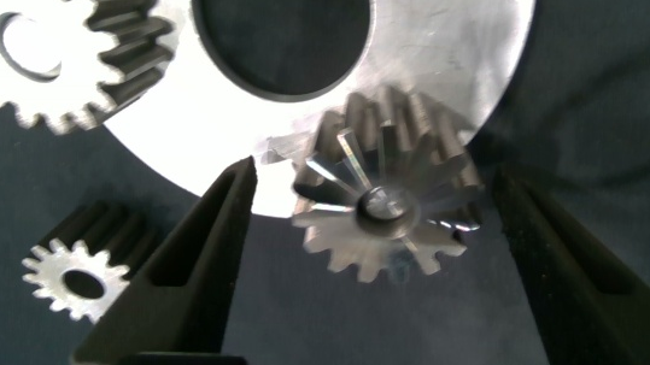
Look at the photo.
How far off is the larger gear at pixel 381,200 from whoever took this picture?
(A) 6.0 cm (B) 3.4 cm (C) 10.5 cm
(C) 10.5 cm
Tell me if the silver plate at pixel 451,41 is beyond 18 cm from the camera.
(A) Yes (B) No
(B) No
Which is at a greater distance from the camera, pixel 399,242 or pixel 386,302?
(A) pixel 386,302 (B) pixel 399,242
(A) pixel 386,302
